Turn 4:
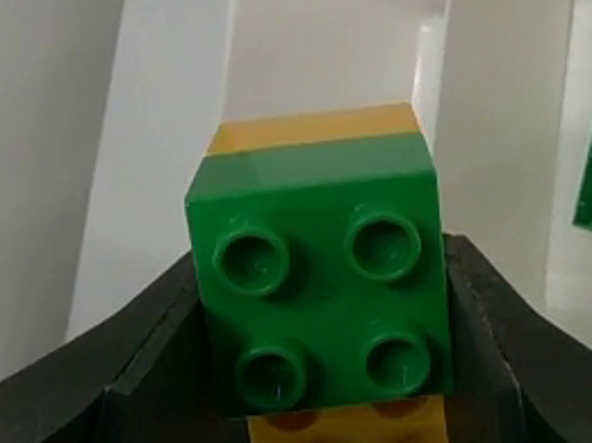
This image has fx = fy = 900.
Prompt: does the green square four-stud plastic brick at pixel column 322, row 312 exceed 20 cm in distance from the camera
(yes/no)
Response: no

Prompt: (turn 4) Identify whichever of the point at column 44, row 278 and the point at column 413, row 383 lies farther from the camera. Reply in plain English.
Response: The farther one is the point at column 44, row 278.

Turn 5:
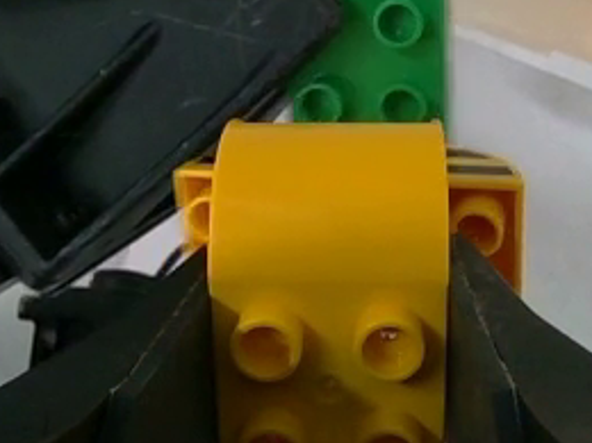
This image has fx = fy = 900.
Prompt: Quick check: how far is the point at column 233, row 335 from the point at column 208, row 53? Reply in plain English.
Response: Estimated: 6.7 cm.

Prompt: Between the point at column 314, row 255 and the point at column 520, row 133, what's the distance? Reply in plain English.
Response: Just about 30.7 cm.

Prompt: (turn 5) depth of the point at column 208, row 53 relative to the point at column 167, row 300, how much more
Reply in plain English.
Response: Around 5.1 cm, I think.

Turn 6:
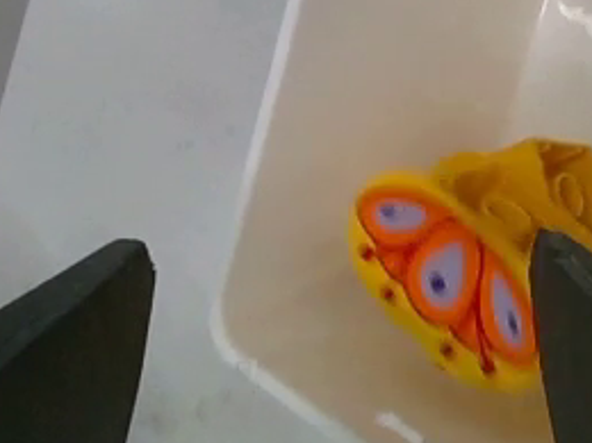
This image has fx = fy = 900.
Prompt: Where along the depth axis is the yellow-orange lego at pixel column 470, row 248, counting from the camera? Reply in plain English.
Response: Approximately 22.0 cm.

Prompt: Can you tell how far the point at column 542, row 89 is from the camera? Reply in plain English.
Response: I'd estimate 27.5 cm.

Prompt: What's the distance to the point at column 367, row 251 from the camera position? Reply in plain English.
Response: Its depth is about 23.4 cm.

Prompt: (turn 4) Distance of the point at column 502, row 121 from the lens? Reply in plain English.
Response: Looks like 30.1 cm.

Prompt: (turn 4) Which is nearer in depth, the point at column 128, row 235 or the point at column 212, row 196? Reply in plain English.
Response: I'd say the point at column 212, row 196.

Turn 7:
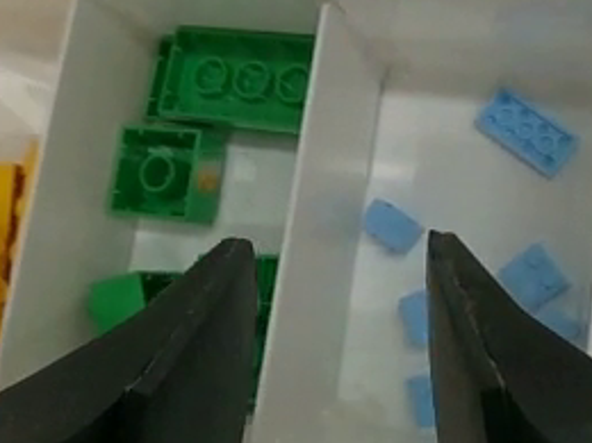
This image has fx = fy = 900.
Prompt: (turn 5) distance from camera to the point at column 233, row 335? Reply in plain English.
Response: It's about 11.9 cm away.

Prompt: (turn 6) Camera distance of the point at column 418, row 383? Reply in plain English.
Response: It's roughly 24.8 cm from the lens.

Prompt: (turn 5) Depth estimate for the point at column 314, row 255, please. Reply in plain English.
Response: 11.8 cm or so.

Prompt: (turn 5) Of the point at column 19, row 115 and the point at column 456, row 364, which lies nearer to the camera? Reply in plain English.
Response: Pretty sure it's the point at column 456, row 364.

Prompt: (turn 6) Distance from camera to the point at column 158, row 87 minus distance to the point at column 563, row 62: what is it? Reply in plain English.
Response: It's 17.6 cm farther away.

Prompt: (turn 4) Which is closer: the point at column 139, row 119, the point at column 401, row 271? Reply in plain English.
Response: The point at column 401, row 271, I think.

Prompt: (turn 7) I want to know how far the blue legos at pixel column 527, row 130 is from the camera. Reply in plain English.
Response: I'd estimate 28.9 cm.

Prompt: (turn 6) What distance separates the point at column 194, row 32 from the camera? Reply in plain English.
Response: Depth: 42.4 cm.

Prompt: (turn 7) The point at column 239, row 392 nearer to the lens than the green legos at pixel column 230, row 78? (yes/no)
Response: yes

